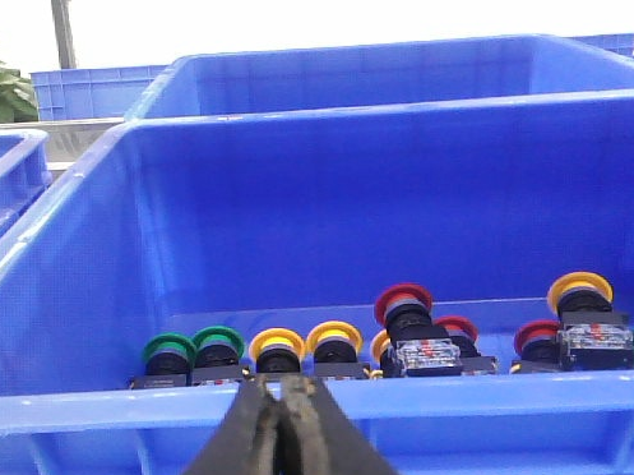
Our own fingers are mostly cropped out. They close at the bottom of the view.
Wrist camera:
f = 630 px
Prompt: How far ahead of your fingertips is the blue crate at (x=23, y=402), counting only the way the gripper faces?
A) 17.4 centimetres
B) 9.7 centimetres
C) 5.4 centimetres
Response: C

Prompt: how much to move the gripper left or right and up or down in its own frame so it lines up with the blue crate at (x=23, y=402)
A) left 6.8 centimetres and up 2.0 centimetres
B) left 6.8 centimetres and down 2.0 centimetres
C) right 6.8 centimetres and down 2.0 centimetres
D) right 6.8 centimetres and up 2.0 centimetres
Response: B

